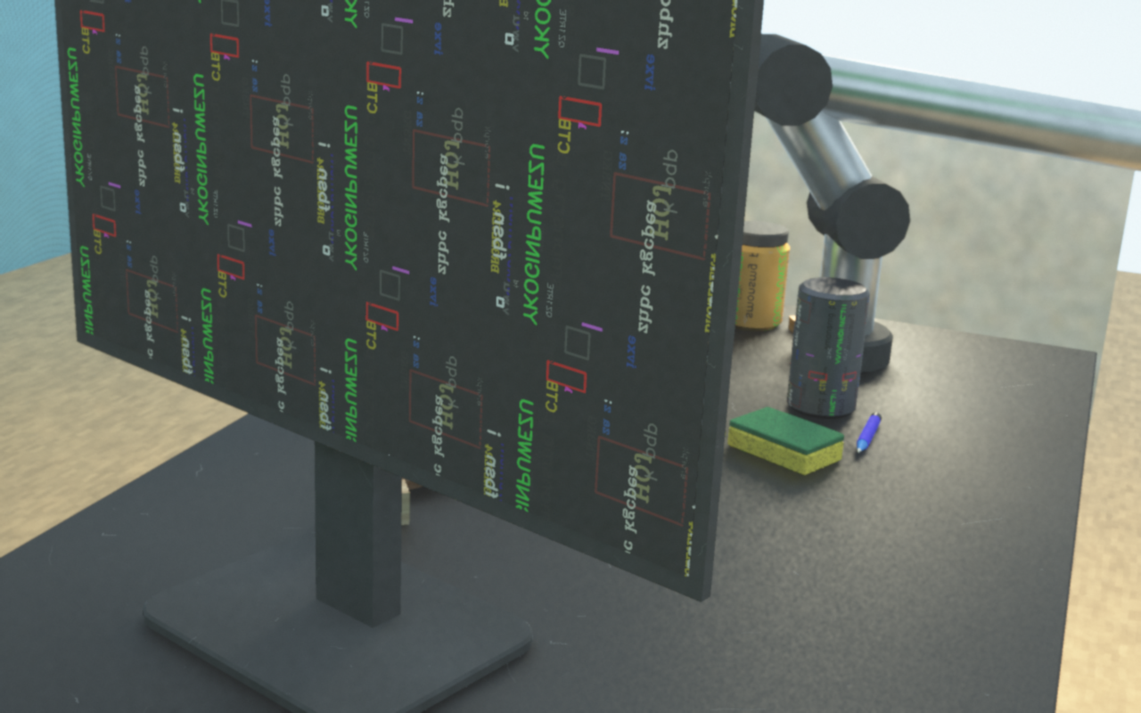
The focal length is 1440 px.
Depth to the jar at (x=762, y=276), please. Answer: Roughly 1.58 meters from the viewpoint.
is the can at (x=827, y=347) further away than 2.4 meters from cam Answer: No
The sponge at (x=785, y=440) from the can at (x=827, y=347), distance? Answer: Just about 0.14 meters.
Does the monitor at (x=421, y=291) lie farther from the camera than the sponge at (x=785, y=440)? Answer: No
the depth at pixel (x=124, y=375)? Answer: Its depth is about 3.99 meters.
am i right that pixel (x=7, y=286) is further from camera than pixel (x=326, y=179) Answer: Yes
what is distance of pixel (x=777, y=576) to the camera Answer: Around 1.05 meters.
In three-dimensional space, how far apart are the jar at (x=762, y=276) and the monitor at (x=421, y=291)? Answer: Looks like 0.81 meters.
